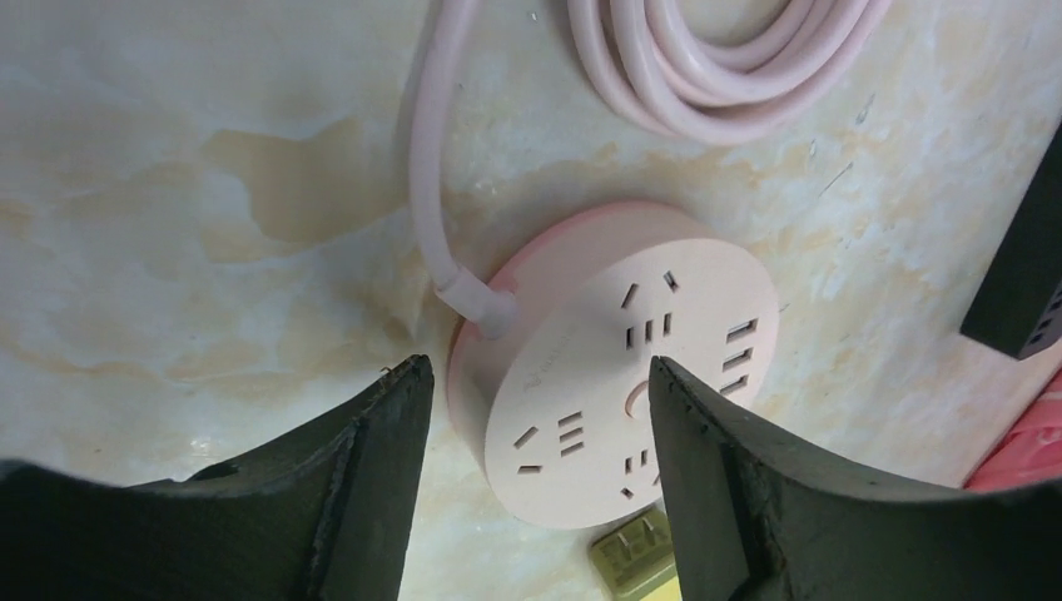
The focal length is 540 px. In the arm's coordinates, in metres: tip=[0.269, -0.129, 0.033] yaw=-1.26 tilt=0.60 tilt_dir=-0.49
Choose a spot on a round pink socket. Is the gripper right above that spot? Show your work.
Round pink socket: pixel (626, 376)
Spot straight below the gripper: (539, 370)
Offset right in the picture ≈ 0.024 m
Offset up in the picture ≈ -0.006 m
Picture right, in the arm's axes = (cos(yaw), sin(yaw)) = (cos(-1.26), sin(-1.26)) = (0.306, -0.952)
Picture up, in the arm's axes = (-sin(yaw), cos(yaw)) = (0.952, 0.306)
Move = offset right · picture right + offset up · picture up = 0.024 · (0.306, -0.952) + (-0.006) · (0.952, 0.306) = (0.002, -0.025) m
Goal = tip + move = (0.269, -0.129) + (0.002, -0.025) = (0.271, -0.154) m
Length of the move = √(0.002² + (-0.025)²) = 0.025 m
Lined up (within 0.02 m)? 0.025 ≥ 0.02, so no
